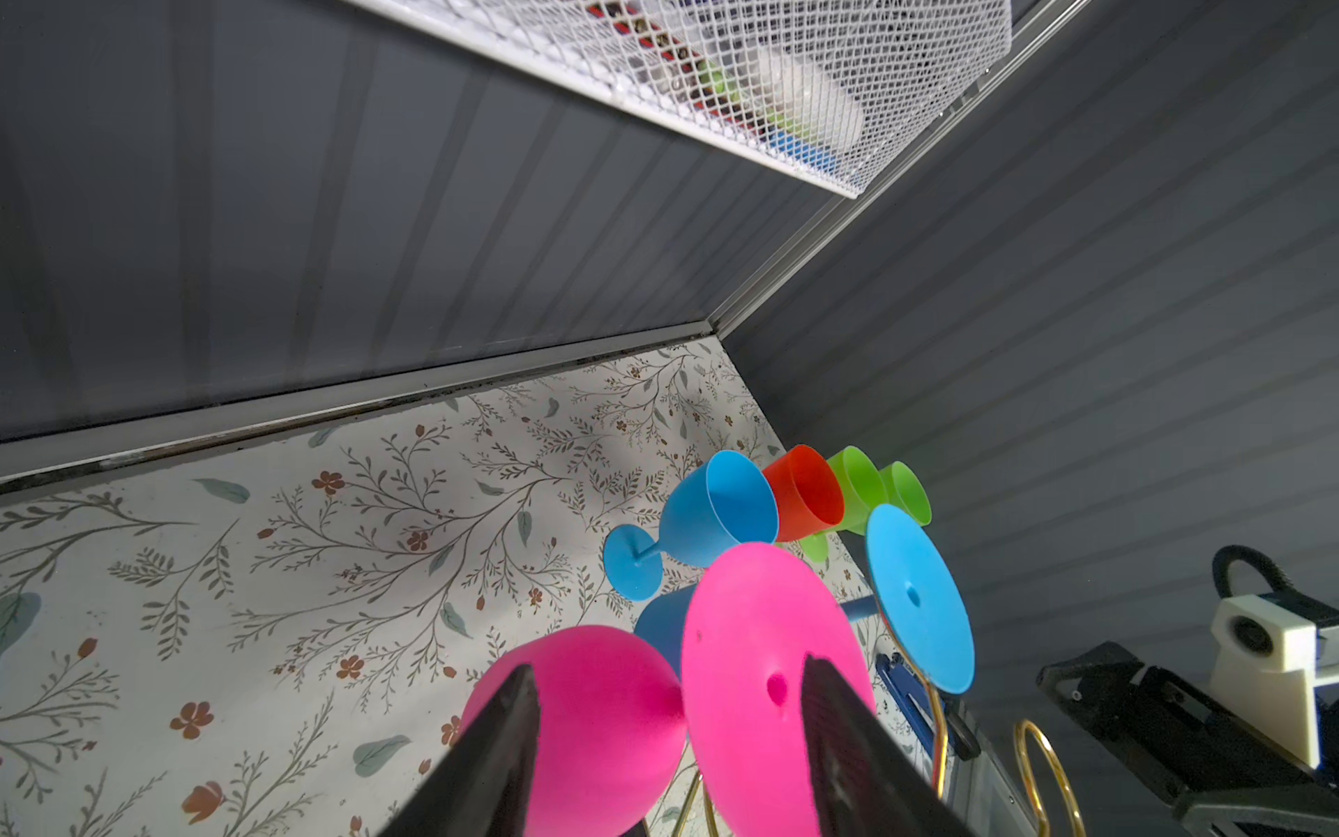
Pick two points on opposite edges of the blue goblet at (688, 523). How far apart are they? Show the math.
Physical size ≈ 18.4 cm
Edges: (604, 562), (769, 486)
Size in pixels = √((769 − 604)² + (562 − 486)²) = 182 px
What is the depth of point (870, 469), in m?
0.58
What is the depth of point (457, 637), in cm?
36.1
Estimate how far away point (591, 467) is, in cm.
51.7
